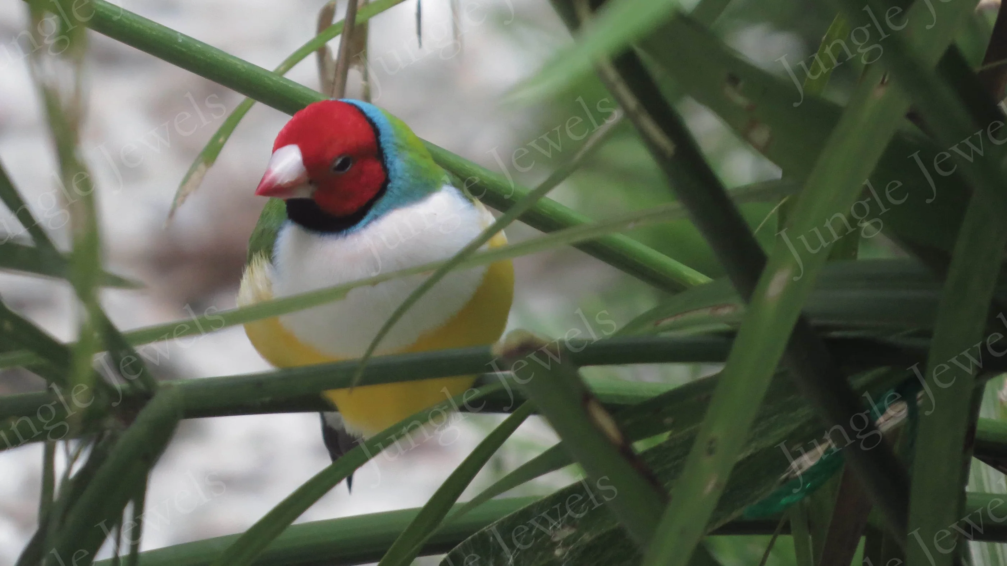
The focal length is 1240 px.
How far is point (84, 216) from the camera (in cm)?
11.1
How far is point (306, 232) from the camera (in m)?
0.244
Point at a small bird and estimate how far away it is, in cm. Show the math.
Position in the image: (361, 234)
Edge pixels: (331, 102), (401, 419)
Apparent size = √((401 − 331)² + (419 − 102)²) = 325 px
Physical size ≈ 6.3 cm
Distance = focal length × physical size / apparent size = 1240 × 6.3 / 325 = 24.0 cm
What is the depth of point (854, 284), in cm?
14.5
